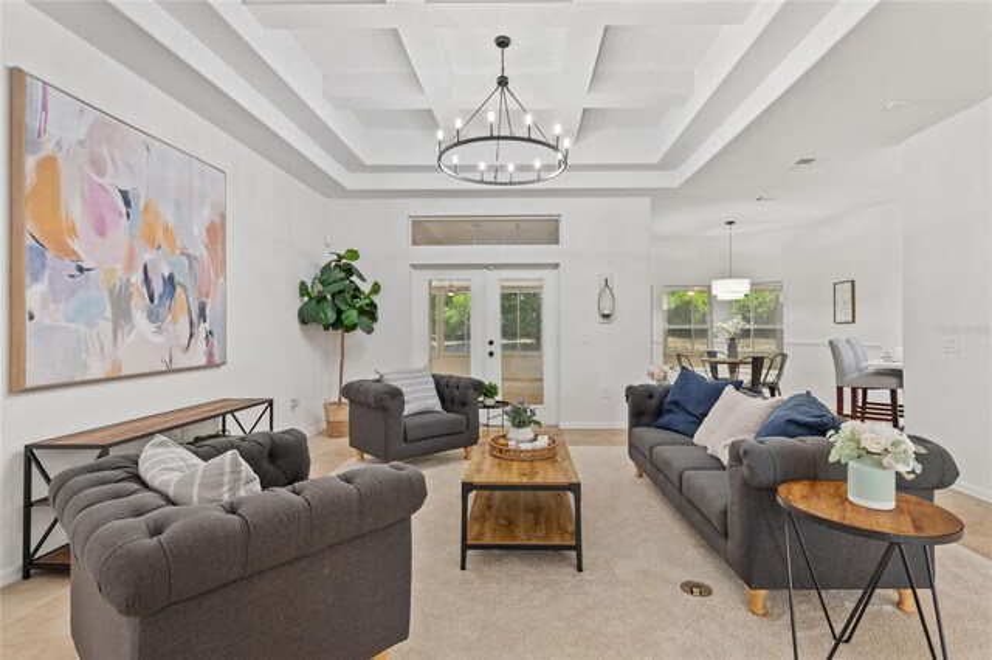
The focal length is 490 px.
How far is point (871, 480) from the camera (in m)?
1.69
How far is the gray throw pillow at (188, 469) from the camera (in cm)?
153.9
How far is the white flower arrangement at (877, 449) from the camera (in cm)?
169.6
